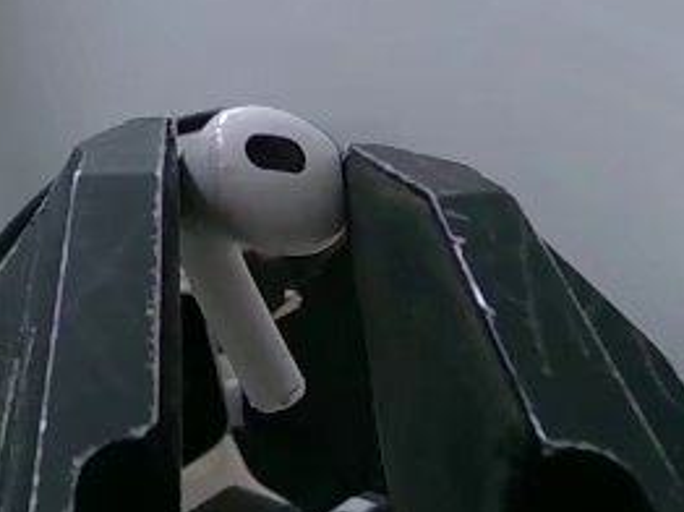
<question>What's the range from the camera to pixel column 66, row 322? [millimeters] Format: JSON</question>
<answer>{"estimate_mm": 65}</answer>
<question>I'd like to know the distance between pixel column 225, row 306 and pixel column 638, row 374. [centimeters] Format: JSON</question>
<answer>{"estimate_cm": 6.0}</answer>
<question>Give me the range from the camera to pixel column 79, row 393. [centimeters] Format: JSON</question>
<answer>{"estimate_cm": 6.1}</answer>
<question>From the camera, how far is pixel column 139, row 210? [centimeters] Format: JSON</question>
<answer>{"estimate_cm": 7.4}</answer>
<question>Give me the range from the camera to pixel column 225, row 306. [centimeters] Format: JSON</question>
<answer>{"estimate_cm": 12.0}</answer>
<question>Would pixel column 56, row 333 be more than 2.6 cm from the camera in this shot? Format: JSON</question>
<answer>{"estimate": true}</answer>
